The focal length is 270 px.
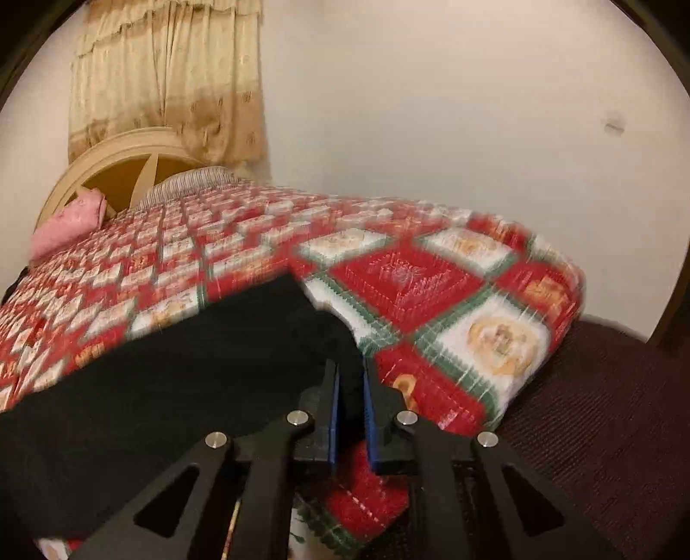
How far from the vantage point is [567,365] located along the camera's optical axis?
172mm

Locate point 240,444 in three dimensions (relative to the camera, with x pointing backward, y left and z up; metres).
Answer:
(-0.066, 0.032, -0.044)

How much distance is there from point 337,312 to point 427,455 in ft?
0.385

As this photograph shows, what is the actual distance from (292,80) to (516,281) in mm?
2054

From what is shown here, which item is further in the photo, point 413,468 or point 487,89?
point 487,89

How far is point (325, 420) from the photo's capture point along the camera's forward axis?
7.8 centimetres

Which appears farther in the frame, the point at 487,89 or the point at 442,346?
the point at 487,89

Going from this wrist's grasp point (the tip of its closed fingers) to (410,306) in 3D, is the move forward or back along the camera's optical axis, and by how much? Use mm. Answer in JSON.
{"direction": "forward", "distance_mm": 40}

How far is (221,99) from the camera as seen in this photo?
1253 mm

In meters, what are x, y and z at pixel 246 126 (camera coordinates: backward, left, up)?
(-1.439, 0.688, 1.163)

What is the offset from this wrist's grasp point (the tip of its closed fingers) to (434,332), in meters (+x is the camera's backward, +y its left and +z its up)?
(-0.020, -0.049, 0.015)

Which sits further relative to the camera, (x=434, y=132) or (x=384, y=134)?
(x=384, y=134)

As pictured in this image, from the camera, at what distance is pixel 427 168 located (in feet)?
3.660

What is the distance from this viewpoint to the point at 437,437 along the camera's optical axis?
0.222ft

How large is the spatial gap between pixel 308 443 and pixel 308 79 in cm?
214.5

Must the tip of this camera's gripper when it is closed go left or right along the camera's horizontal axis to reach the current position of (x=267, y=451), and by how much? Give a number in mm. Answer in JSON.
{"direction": "left", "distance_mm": 23}

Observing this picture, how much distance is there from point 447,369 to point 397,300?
0.062 metres

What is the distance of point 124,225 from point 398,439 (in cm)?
130.6

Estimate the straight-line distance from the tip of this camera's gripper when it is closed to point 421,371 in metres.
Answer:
0.036

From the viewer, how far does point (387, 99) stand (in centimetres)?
109.9

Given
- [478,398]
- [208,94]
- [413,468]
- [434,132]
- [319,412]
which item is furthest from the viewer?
[208,94]

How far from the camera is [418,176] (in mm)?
1168

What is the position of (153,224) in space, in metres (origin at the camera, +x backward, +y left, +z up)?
(-0.731, 0.690, 0.256)

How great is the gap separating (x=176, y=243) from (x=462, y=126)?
1.128 metres

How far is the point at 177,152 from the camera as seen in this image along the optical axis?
126.7cm

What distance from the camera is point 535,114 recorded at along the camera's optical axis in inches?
23.94

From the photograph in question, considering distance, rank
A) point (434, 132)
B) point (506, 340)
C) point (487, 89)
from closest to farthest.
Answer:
point (506, 340), point (487, 89), point (434, 132)
